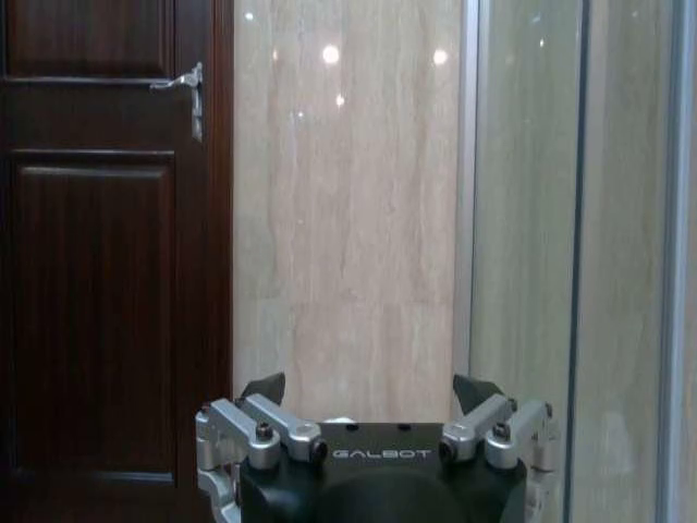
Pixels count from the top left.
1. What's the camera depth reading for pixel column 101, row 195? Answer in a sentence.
The distance between the lens and pixel column 101, row 195 is 34.8 inches.
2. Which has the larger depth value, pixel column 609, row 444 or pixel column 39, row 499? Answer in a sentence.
When pixel column 609, row 444 and pixel column 39, row 499 are compared by camera distance, the farther is pixel column 39, row 499.
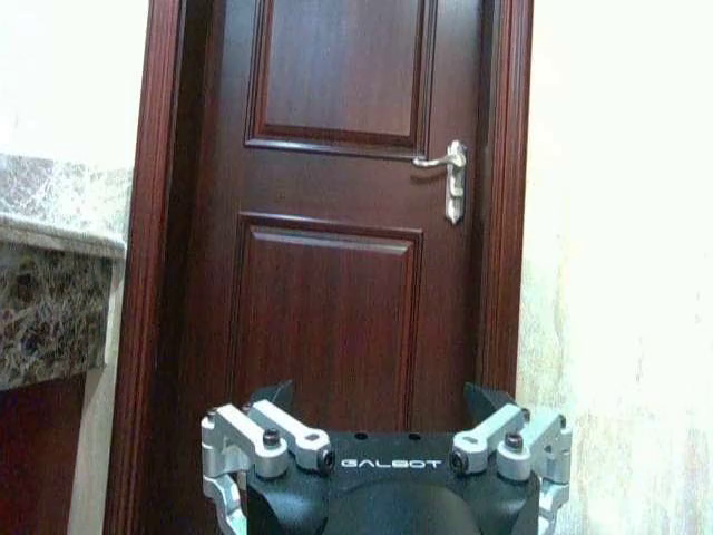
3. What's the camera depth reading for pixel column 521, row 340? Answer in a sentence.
The distance between the lens and pixel column 521, row 340 is 28.4 inches.
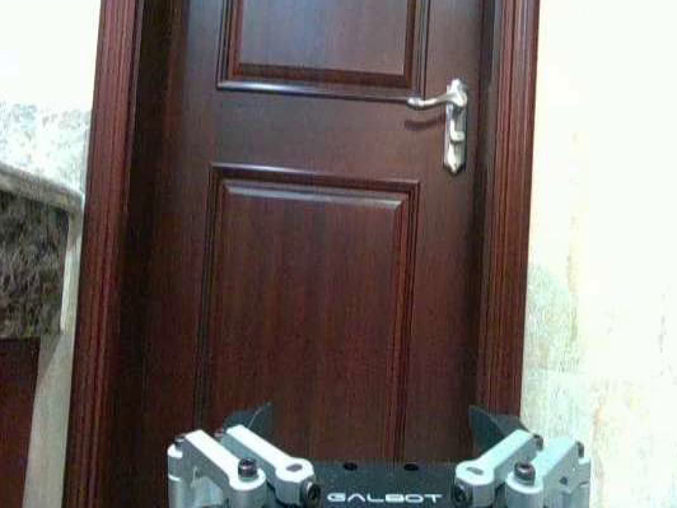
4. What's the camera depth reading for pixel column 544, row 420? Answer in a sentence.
The distance between the lens and pixel column 544, row 420 is 27.5 inches.
